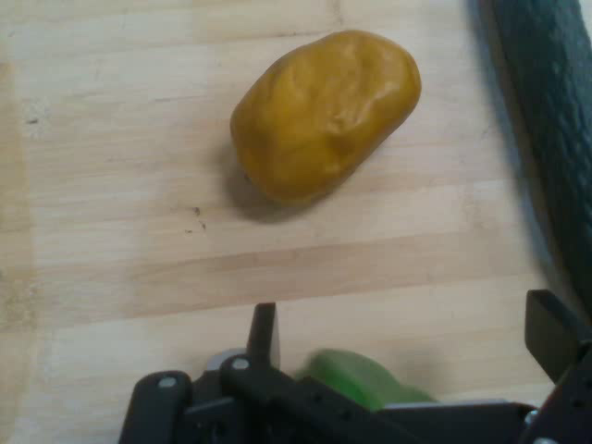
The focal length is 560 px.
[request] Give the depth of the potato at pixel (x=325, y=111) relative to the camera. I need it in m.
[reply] 0.231 metres or so.
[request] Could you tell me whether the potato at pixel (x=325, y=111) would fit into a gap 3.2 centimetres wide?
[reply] nope
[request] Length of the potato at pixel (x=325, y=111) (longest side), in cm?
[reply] close to 8.7 centimetres
